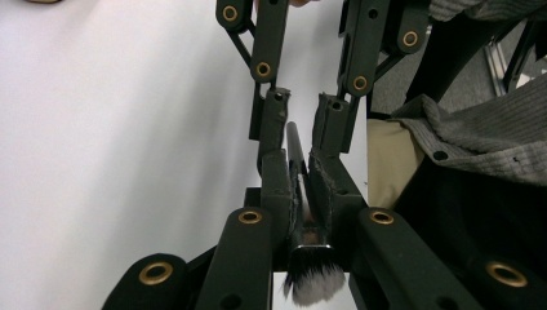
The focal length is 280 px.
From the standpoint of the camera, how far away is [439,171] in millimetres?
304

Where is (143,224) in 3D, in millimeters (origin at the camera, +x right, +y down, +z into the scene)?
(-92, 49, 199)

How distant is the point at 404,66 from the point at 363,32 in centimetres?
114.0

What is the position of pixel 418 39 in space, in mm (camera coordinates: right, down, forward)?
(57, -46, 110)

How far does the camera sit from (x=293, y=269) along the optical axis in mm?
74

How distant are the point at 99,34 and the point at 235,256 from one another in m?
0.294

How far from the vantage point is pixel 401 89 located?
41.01 inches

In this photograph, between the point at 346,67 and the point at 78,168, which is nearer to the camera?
the point at 346,67

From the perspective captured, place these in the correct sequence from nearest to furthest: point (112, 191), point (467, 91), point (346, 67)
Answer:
point (346, 67)
point (112, 191)
point (467, 91)

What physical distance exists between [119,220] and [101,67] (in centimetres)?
14.2

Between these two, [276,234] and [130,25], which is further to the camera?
[130,25]

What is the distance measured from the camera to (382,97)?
1.018 meters

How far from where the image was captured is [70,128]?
223 mm

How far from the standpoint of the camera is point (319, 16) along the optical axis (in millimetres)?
305

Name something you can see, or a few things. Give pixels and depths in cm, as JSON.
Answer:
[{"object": "makeup brush", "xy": [314, 282], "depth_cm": 7.3}]

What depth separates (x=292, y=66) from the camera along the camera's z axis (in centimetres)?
27.2

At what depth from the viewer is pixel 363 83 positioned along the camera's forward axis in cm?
11.0

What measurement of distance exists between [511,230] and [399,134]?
15.0cm
